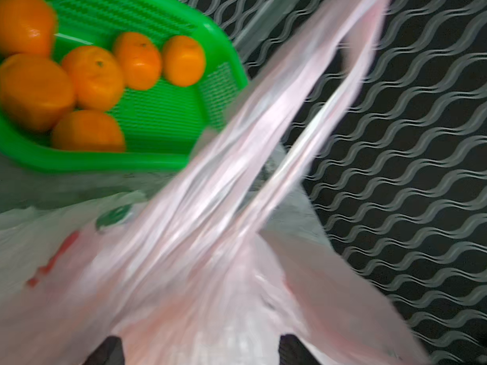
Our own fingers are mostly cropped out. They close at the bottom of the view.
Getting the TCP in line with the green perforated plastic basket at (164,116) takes 7 cm left and 0 cm up.
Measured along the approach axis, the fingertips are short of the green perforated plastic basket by 40 cm.
